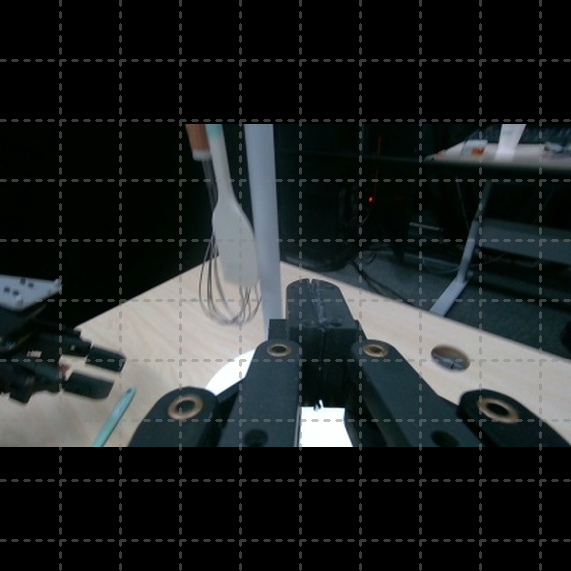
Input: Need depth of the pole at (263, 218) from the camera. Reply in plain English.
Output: The depth is 22.1 centimeters.
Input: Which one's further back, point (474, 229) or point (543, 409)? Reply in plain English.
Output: Looks like point (474, 229).
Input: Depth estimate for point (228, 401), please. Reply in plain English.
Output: Roughly 6.3 centimeters.
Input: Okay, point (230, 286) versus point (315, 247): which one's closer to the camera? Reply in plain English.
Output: Point (230, 286), it seems.
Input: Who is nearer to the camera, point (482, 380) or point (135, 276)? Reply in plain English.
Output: Point (482, 380) is the nearer one.
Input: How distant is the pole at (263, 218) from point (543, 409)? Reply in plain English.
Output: 39.3 centimeters or so.
